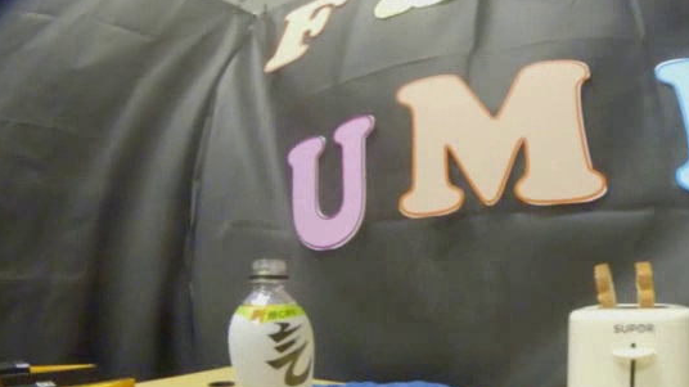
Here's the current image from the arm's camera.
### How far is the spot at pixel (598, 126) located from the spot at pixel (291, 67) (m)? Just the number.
0.96

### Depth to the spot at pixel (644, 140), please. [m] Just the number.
0.59

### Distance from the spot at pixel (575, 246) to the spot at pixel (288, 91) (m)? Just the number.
0.96

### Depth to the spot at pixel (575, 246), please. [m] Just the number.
0.62

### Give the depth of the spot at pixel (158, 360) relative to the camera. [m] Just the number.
0.97

